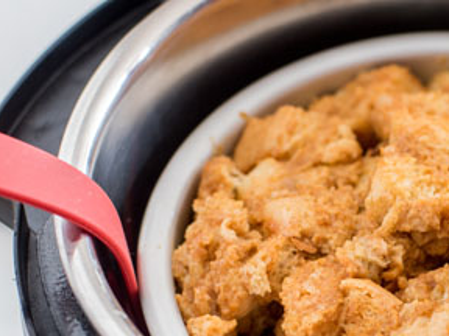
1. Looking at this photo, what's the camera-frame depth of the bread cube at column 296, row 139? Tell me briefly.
About 0.524m from the camera.
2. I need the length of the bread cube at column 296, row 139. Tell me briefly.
I make the bread cube at column 296, row 139 about 0.041m.
